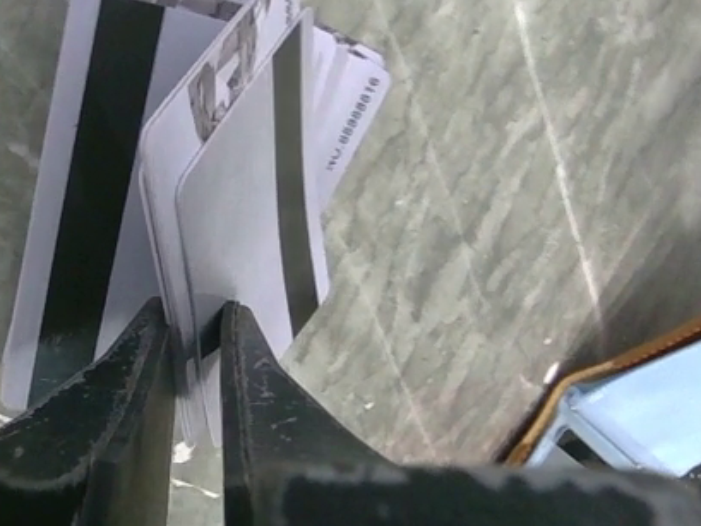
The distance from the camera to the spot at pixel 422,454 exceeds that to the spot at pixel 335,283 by 5.2 cm.
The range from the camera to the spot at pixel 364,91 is 17.5 cm.
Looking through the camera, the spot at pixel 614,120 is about 24.4 cm away.
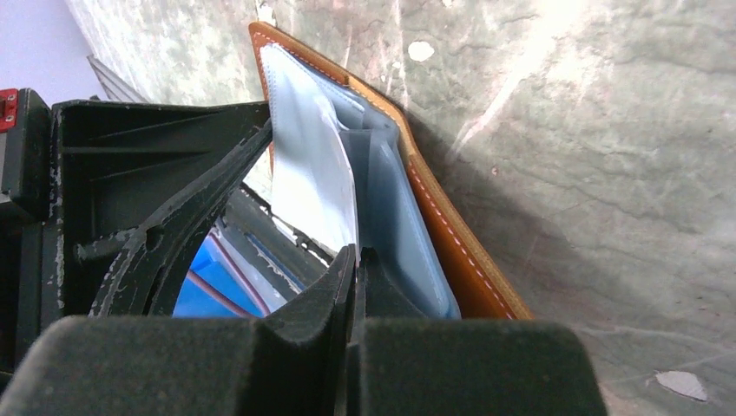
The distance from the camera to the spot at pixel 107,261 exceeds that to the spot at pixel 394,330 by 8.4 cm.
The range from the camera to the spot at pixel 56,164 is 12.4 cm.
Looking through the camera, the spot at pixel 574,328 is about 10.9 cm away.
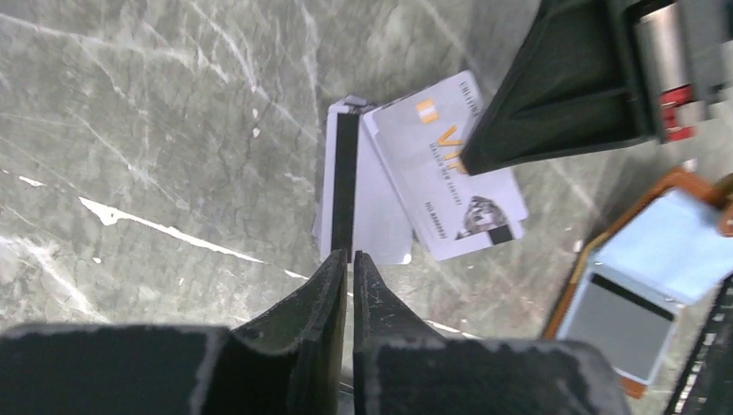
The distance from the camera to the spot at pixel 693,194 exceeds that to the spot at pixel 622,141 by 8.1 cm.
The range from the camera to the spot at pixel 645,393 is 31.0 cm.
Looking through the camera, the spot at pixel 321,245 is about 23.4 cm away.
